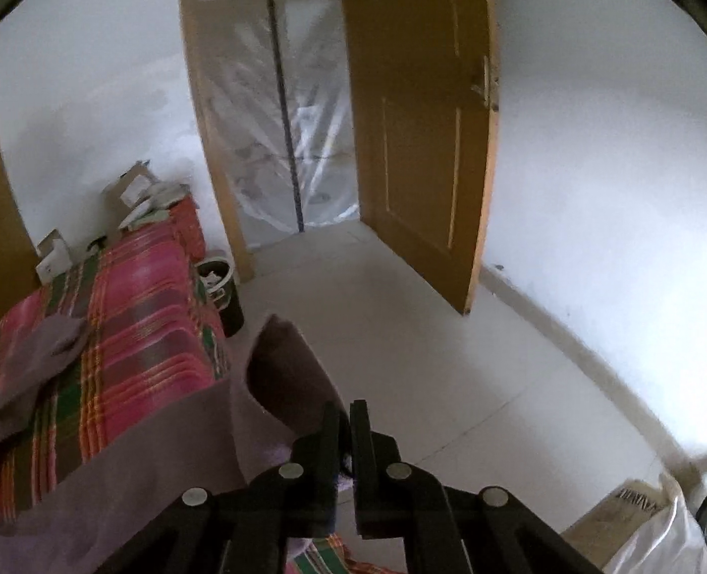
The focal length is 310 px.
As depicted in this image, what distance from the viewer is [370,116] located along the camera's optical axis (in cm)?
140.5

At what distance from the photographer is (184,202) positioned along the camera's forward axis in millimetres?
1025

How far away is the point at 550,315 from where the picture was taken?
3.519 feet

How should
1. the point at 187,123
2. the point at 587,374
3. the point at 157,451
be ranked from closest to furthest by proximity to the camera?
the point at 157,451 < the point at 587,374 < the point at 187,123

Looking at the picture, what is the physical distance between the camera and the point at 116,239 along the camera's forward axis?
109.0cm

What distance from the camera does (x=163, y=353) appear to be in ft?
0.71

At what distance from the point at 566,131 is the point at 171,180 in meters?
1.50

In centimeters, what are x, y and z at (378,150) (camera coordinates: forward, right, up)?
(146.7, 12.9, 69.9)

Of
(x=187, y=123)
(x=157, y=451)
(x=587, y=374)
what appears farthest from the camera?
(x=187, y=123)

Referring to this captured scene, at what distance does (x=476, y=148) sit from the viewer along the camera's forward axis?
0.86 m

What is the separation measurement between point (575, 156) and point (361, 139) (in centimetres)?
113.7

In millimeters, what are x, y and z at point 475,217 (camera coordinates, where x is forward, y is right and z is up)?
(993, 415, 248)

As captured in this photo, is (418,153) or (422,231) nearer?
(418,153)

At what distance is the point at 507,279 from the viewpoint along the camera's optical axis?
1261 mm

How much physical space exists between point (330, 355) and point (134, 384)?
0.94 metres

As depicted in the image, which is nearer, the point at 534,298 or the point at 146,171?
the point at 146,171

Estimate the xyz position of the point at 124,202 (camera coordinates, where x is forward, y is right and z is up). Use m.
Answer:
(0.929, -0.871, 0.362)

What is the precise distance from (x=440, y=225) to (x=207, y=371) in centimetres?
113.2

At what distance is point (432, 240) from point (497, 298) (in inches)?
15.83

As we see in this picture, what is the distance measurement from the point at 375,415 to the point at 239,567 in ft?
3.08

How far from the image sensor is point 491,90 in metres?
0.71

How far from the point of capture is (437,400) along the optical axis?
929 mm

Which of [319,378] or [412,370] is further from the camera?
[412,370]
